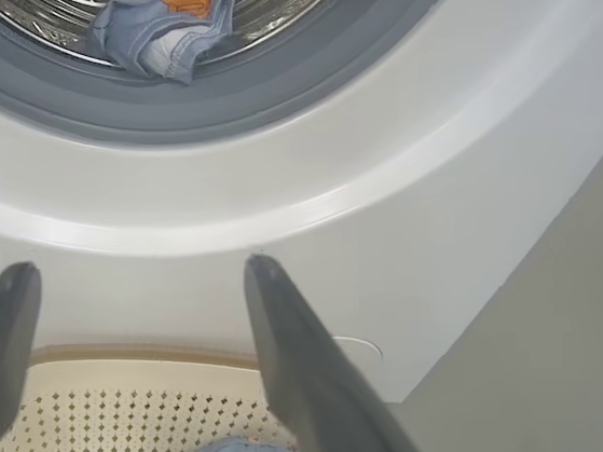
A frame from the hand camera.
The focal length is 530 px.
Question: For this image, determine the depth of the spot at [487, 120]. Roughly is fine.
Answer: 0.34 metres

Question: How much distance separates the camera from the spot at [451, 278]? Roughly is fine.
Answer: 0.44 metres

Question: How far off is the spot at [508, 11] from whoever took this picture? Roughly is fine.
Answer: 0.31 metres

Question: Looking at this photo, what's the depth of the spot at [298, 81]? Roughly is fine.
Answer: 0.31 metres

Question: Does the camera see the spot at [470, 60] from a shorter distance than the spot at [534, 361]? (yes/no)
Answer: yes

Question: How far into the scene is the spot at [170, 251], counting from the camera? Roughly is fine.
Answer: 0.36 metres

